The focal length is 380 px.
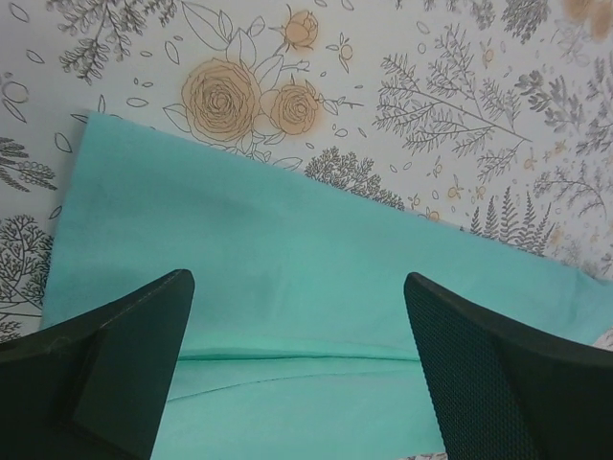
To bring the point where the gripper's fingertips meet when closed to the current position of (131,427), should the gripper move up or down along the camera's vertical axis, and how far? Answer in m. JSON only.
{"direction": "down", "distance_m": 0.033}

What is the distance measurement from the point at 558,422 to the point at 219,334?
19.5 centimetres

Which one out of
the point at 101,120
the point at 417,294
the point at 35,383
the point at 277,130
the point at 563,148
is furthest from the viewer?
the point at 563,148

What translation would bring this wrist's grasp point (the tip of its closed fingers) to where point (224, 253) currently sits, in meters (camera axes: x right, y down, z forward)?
(-0.041, -0.007, 0.065)

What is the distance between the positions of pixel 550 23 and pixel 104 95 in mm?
305

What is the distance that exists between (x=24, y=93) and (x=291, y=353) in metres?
0.210

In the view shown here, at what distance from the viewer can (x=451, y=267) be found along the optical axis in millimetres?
313

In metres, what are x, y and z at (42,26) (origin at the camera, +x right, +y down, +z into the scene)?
(-0.101, -0.081, 0.146)

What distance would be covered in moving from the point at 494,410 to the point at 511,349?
0.053 feet

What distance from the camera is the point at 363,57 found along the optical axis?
213mm

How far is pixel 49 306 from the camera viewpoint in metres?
0.180

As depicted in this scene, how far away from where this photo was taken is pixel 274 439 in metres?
0.284

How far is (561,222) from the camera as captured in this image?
37.1 centimetres

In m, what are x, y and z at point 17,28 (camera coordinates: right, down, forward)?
(-0.108, -0.079, 0.143)

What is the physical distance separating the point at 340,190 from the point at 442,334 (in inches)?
5.54

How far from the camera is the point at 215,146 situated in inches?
7.56

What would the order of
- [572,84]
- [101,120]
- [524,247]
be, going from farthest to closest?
[524,247] > [572,84] > [101,120]

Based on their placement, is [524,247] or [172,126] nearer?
[172,126]

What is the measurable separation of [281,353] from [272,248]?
0.263 ft

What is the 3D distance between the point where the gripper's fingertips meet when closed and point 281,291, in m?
0.094

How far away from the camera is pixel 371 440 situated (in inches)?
13.53

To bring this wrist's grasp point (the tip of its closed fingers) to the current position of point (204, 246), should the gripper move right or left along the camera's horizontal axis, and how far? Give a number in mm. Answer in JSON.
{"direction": "left", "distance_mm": 51}

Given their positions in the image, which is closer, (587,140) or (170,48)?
(170,48)

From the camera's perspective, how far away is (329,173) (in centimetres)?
22.8

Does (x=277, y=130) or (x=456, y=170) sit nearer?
(x=277, y=130)

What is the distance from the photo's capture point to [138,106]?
170 mm

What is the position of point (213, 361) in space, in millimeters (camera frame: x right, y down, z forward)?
(-53, 79, 232)
